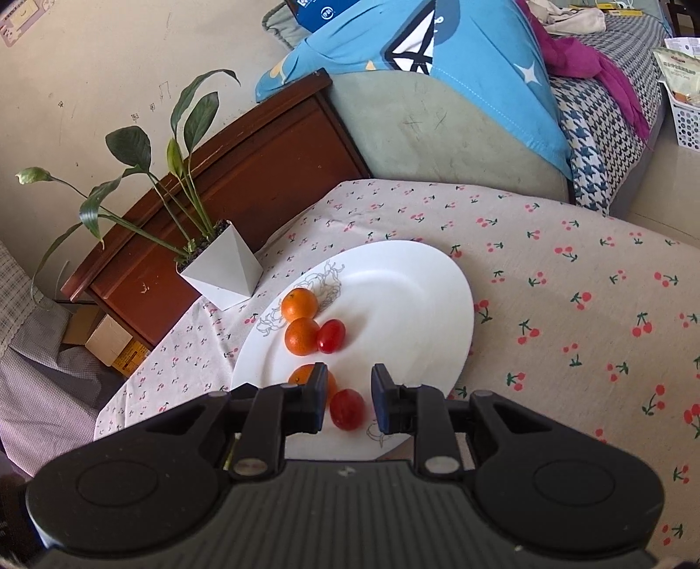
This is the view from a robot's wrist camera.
Does the cherry tomato fit in 0.01 metres of space side to side?
Answer: No.
